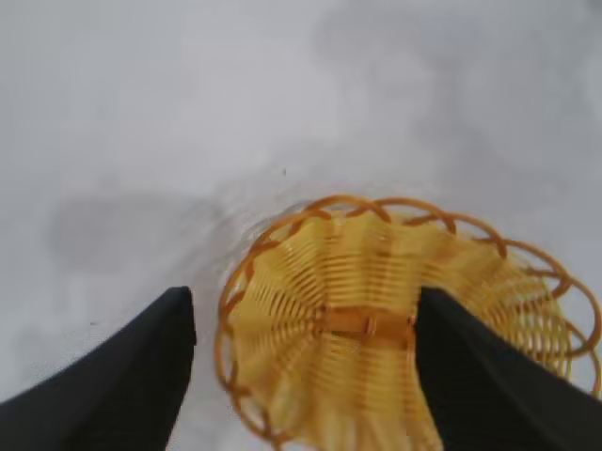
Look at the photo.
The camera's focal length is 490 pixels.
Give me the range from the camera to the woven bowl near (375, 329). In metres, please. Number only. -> 0.221
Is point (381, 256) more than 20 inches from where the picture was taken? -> nope
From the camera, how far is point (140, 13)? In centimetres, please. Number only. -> 24.5
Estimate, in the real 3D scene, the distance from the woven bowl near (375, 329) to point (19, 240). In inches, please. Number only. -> 6.7
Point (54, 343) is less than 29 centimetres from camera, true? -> yep
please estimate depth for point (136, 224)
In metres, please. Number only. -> 0.238
